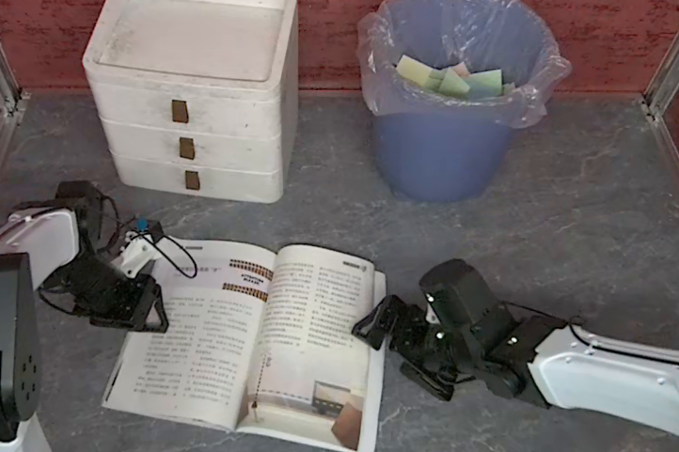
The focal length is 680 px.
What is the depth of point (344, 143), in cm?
116.7
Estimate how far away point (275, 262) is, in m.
0.99
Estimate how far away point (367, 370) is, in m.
0.89
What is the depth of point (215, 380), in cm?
87.3
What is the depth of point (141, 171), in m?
1.06
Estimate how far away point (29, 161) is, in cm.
114.0
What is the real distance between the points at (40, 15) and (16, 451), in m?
0.79
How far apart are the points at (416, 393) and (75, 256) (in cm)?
47.4
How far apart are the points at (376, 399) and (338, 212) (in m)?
0.30
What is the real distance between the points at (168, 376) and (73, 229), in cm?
28.5
